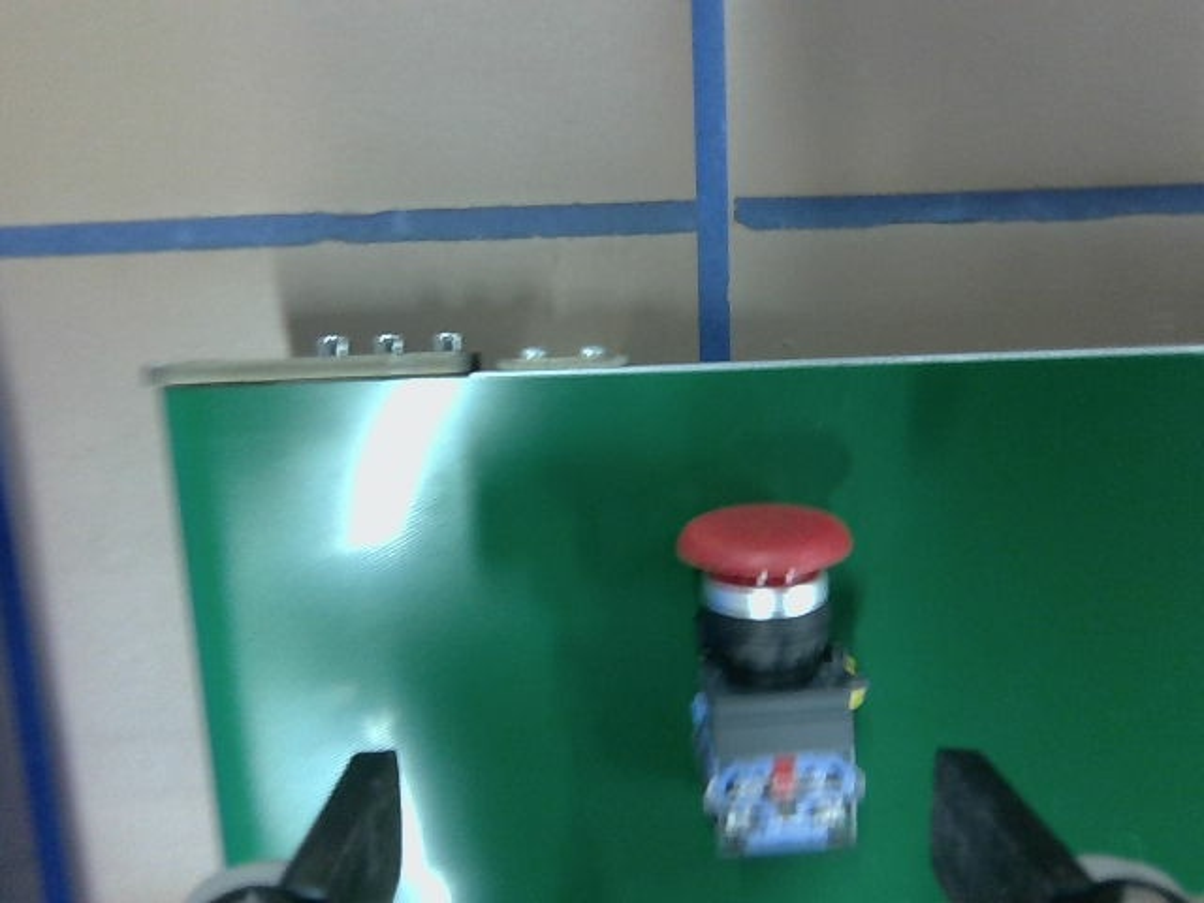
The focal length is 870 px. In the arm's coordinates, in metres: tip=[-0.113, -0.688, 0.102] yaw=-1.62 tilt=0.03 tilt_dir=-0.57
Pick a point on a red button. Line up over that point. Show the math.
Red button: pixel (745, 544)
Going straight down, the gripper lands at: (653, 655)
Error right in the image ≈ 0.021 m
Error up in the image ≈ 0.031 m
Image right, in the arm's axes = (cos(yaw), sin(yaw)) = (cos(-1.62), sin(-1.62)) = (-0.049, -0.999)
Image up, in the arm's axes = (-sin(yaw), cos(yaw)) = (0.999, -0.049)
Move = error right * image right + error up * image up = 0.021 * (-0.049, -0.999) + 0.031 * (0.999, -0.049) = (0.030, -0.022) m
New position = tip + move = (-0.113, -0.688) + (0.030, -0.022) = (-0.083, -0.710) m
Distance to move = sqrt(0.030^2 + (-0.022)^2) = 0.037 m
Lined up before moving (within 0.02 m)? 0.037 >= 0.02, so no
